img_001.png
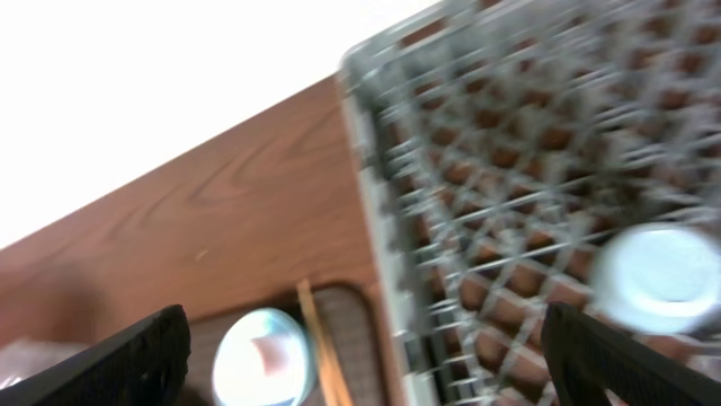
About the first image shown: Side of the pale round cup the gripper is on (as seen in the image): left
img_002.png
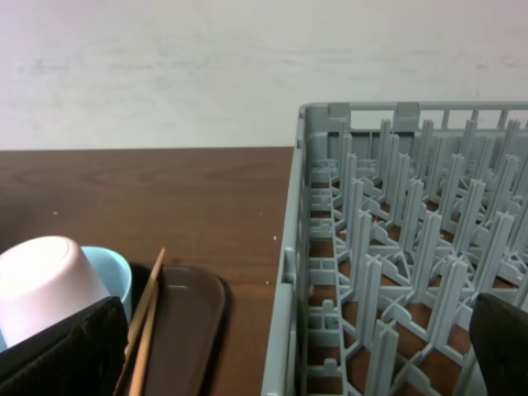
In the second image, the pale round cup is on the left.
